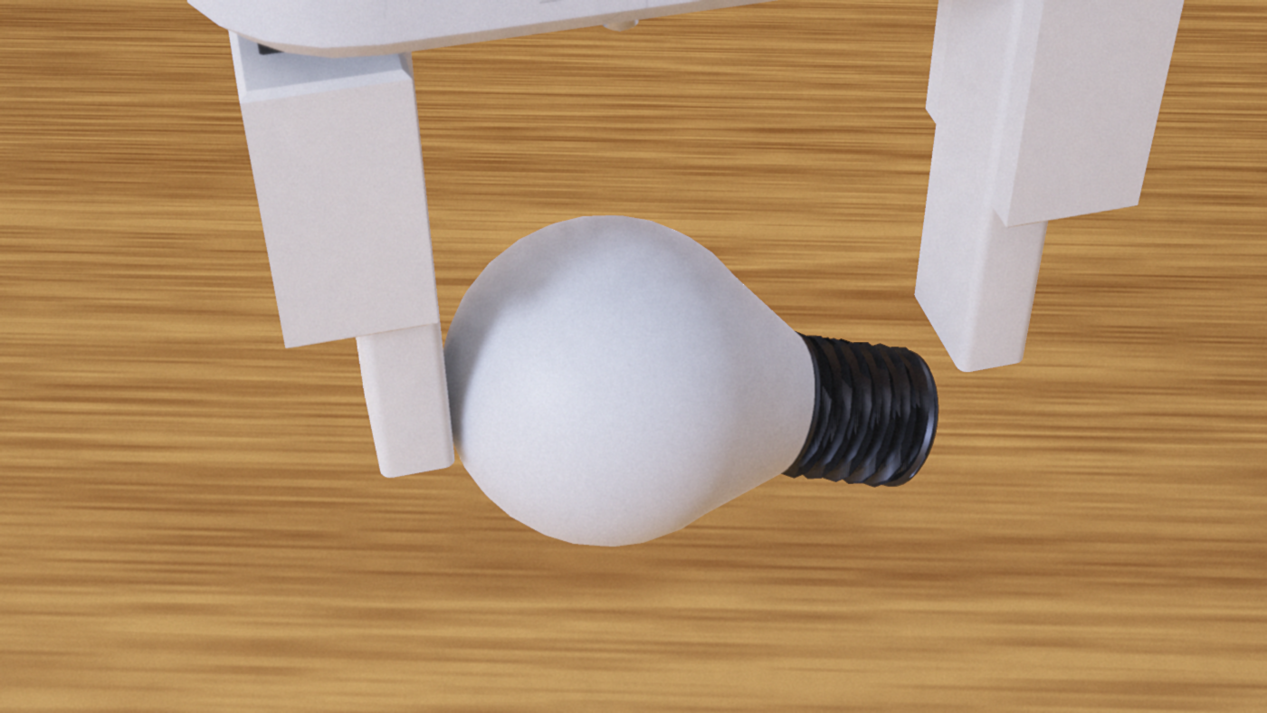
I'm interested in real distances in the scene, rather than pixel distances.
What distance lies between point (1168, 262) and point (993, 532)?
0.15 meters

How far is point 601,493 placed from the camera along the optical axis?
0.27 metres

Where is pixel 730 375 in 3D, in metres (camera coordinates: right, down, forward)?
(0.015, 0.003, 0.274)

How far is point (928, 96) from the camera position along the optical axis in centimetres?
29.2

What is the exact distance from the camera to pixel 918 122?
0.61 metres

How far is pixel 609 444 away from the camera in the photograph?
0.877 ft

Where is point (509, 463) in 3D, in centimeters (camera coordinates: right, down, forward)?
(-1.9, 1.7, 27.4)

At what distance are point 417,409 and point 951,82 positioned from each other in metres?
0.10

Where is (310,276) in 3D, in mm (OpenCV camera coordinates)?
(-45, -11, 243)

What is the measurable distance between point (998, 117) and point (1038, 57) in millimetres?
16

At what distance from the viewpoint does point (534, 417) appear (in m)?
0.27

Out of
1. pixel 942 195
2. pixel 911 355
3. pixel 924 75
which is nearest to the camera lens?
pixel 942 195

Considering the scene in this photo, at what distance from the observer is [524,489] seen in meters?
0.28

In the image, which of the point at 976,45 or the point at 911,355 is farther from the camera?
the point at 911,355

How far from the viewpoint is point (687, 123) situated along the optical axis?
61.2cm

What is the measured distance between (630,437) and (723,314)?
25 millimetres

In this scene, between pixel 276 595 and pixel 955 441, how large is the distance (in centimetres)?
17.4

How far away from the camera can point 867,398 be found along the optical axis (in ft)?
0.99

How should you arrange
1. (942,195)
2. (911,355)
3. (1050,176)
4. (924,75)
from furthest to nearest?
(924,75)
(911,355)
(942,195)
(1050,176)

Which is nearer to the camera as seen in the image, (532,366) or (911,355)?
(532,366)

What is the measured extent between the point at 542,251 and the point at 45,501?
0.20 m

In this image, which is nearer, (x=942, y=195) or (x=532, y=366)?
(x=532, y=366)

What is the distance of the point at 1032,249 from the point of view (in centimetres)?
28.2
